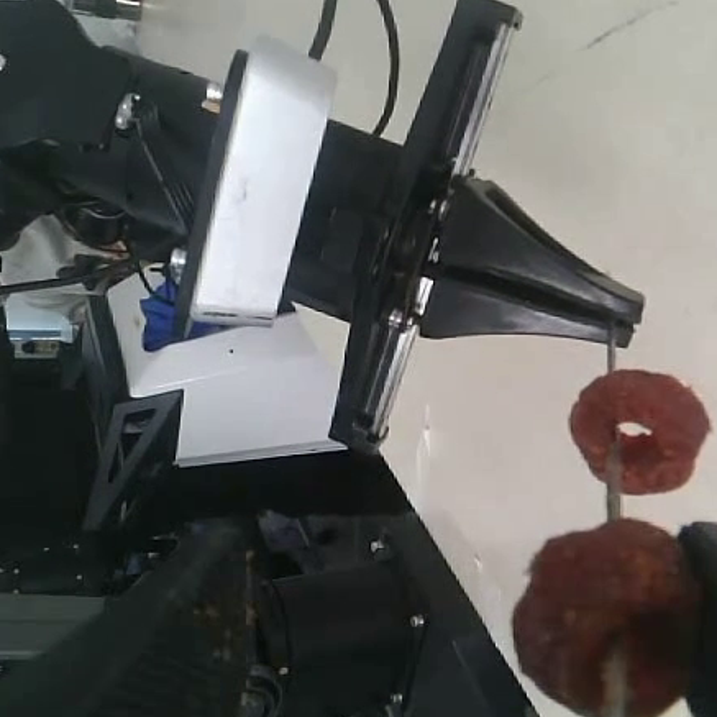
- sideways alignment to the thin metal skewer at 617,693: 18 millimetres to the right
